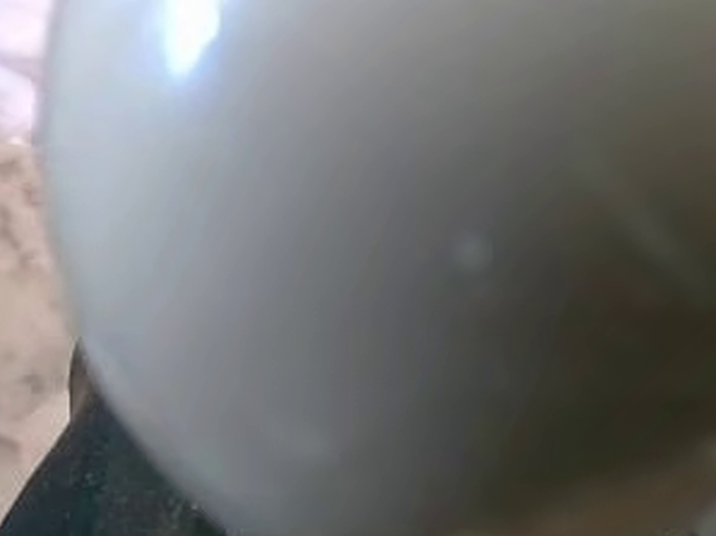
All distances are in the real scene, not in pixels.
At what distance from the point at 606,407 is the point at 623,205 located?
0.014 meters

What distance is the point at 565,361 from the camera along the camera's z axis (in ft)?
0.209

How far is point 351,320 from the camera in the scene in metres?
0.063

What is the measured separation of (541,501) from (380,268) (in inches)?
0.82

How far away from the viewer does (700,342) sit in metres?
0.065

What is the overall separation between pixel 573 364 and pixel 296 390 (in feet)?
0.059

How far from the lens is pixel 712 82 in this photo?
0.061 meters

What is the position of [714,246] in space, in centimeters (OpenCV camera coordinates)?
(2.2, -0.1, 6.2)

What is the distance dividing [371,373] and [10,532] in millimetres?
29

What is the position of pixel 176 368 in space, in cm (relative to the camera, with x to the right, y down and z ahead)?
(-1.3, 0.7, 6.9)

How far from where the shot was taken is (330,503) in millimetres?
68

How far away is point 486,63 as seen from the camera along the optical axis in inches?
2.40

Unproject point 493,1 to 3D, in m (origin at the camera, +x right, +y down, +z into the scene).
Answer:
(0.008, -0.016, 0.061)

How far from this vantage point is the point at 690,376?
6.6 centimetres

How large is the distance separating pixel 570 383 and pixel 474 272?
0.010 m

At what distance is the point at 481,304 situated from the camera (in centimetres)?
6.2

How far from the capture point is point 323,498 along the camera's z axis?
6.8 cm

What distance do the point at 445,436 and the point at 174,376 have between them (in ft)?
0.063
